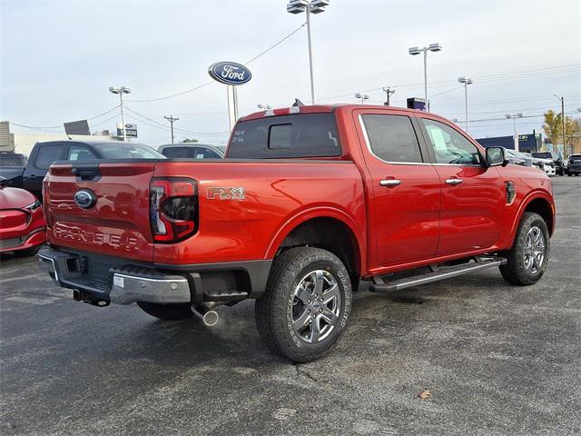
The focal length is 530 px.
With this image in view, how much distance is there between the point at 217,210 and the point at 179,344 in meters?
1.57

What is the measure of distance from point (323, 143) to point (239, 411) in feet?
7.66

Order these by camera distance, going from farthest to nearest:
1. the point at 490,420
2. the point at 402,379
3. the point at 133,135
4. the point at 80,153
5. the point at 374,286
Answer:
the point at 133,135 > the point at 80,153 > the point at 374,286 > the point at 402,379 > the point at 490,420

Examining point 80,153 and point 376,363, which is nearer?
point 376,363

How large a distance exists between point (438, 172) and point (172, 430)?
3.21m

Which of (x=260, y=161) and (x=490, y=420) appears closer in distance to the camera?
(x=490, y=420)

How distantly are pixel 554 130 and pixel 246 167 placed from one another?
70.6m

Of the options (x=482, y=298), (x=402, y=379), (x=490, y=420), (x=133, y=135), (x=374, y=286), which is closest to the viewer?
(x=490, y=420)

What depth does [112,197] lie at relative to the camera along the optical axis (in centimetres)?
355

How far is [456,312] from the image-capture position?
5027 mm

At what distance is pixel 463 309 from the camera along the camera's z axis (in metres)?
5.14

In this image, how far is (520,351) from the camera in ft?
13.0

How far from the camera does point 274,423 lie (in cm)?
299

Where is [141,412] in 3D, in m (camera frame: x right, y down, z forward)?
(-0.89, 1.16, 3.16)

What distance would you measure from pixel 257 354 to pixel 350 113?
2111mm

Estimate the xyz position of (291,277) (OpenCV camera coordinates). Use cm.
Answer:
(1, 41, 368)

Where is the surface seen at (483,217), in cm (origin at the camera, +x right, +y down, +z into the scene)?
(194, 0, 535)

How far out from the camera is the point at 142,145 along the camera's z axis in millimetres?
10500

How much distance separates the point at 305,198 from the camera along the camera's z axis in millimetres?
3781

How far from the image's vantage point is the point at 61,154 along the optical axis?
9977 millimetres

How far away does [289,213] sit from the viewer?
3680mm

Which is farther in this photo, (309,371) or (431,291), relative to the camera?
(431,291)

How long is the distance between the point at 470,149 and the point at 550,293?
1.76m
